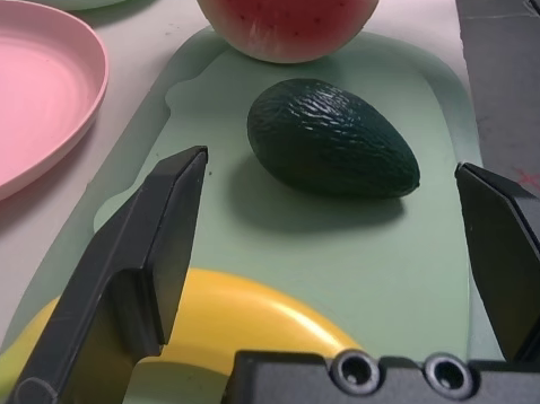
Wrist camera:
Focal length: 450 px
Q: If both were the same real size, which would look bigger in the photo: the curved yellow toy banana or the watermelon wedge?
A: the curved yellow toy banana
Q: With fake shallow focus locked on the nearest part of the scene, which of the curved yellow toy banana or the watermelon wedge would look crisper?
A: the curved yellow toy banana
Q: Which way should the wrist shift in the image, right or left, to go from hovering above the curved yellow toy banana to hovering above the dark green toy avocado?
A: right
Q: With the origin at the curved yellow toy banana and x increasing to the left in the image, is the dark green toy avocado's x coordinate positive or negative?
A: negative
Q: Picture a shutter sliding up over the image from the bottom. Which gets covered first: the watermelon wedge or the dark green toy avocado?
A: the dark green toy avocado
